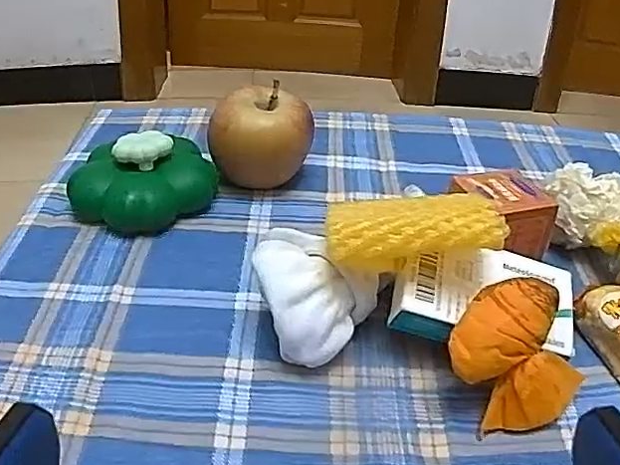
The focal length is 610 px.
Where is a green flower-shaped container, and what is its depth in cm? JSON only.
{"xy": [130, 197], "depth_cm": 34.1}
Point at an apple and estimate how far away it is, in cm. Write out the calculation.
Pixel: (264, 129)
Edge pixels: (226, 179), (289, 93)
Size in pixels = sqrt((289 - 226)^2 + (179 - 93)^2) = 107 px
Real size: about 6.9 cm
Depth = focal length * real size / size in pixels = 610 * 6.9 / 107 = 39.3 cm
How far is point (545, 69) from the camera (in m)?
1.859
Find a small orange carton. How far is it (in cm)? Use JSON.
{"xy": [528, 210], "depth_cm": 31.4}
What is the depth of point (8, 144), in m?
1.584
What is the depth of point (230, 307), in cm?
30.5
